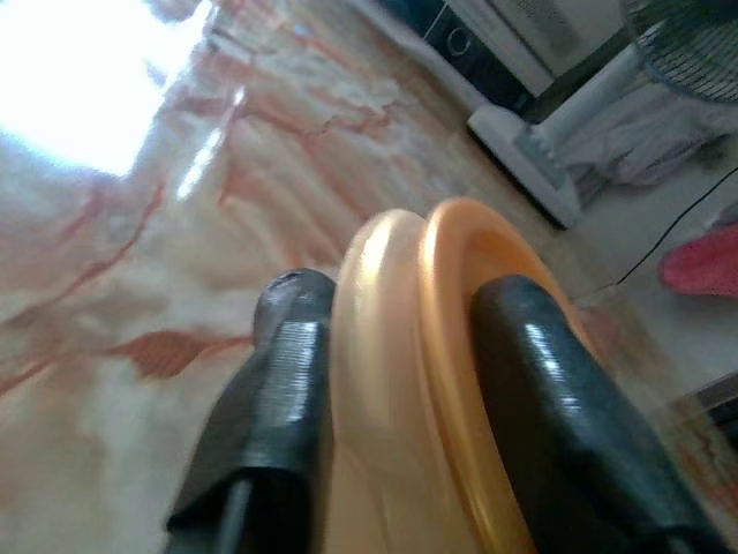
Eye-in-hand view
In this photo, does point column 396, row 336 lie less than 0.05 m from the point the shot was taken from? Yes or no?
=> no
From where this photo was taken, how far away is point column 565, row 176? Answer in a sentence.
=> Point column 565, row 176 sits 0.707 m from the camera.
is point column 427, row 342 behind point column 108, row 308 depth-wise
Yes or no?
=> no
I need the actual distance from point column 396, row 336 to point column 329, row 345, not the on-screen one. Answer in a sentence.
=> Point column 396, row 336 and point column 329, row 345 are 0.011 m apart.
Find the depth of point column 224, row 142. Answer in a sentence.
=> Point column 224, row 142 has a depth from the camera of 0.216 m.
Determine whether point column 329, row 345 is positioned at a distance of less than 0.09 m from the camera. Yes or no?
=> yes
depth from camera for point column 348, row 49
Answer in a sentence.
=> In this image, the depth of point column 348, row 49 is roughly 0.500 m.
